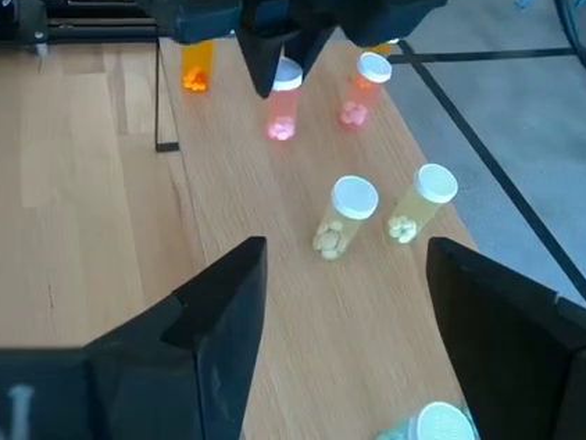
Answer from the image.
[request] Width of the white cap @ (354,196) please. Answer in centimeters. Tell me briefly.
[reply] The physical width of the white cap @ (354,196) comes out to 2.7 centimeters.
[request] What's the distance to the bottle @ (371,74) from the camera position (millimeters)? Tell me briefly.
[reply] The distance from the camera to the bottle @ (371,74) is 339 millimeters.
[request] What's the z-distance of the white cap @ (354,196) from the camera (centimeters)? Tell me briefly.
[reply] In camera coordinates, the white cap @ (354,196) has a depth of 25.6 centimeters.
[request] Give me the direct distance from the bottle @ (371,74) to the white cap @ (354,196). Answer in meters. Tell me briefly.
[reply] distance from the bottle @ (371,74) to the white cap @ (354,196) is roughly 0.125 meters
